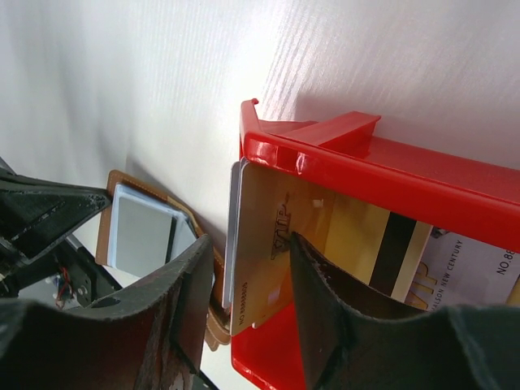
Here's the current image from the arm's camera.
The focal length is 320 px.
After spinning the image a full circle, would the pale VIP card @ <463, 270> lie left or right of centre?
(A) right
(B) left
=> (A) right
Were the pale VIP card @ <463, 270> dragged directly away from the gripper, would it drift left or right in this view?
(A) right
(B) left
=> (A) right
